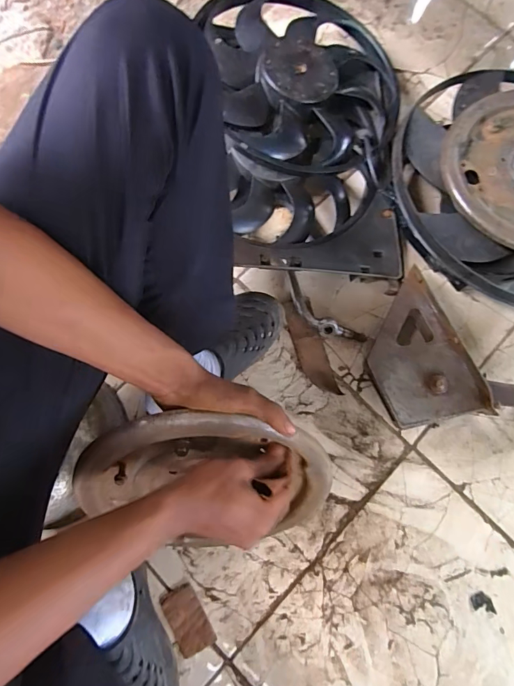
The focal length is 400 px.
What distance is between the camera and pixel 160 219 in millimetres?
400

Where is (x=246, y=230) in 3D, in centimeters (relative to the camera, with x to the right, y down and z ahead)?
(-1.7, -18.8, 65.2)

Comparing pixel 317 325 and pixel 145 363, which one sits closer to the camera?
pixel 145 363

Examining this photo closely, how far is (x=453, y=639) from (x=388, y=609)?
9.4 centimetres

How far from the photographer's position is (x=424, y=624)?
572mm

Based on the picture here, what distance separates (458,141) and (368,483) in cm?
55.0

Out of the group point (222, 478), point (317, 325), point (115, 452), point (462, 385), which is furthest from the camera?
point (317, 325)

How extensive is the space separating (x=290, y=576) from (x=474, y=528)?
0.922 feet

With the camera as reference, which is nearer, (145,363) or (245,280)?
(145,363)

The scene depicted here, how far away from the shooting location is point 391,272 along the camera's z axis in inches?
25.35

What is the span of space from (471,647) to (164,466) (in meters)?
0.504

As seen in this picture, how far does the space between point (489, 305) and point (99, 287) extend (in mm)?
616

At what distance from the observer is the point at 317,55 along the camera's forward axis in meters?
0.650

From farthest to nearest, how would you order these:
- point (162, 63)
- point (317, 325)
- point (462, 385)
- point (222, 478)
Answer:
point (317, 325), point (462, 385), point (222, 478), point (162, 63)

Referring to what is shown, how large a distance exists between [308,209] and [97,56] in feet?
1.482

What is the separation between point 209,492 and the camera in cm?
37.9

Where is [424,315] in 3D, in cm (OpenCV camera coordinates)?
(25.5, -4.4, 59.5)

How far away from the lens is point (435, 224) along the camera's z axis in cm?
60.2

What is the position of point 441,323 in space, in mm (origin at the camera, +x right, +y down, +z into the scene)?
(276, -31, 583)

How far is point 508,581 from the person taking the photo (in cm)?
57.4

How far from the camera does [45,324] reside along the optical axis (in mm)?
351

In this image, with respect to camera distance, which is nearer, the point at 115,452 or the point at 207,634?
the point at 115,452

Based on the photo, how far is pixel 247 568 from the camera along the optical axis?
0.601 m
